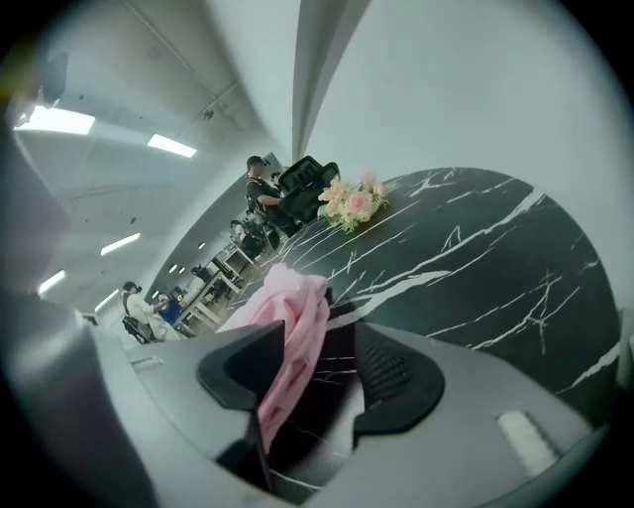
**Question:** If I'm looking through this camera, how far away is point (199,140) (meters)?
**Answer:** 2.38 meters.

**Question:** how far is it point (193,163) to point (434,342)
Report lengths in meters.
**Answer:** 4.86 meters.

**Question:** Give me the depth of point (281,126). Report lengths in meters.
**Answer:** 1.71 meters.

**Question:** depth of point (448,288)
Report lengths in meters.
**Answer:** 0.11 meters.

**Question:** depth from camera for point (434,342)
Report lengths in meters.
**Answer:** 0.05 meters.

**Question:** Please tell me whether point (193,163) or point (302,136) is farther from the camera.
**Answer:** Point (193,163).

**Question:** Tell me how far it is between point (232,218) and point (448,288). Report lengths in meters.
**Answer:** 4.89 meters.

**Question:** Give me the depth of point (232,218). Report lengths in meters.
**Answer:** 4.04 meters.

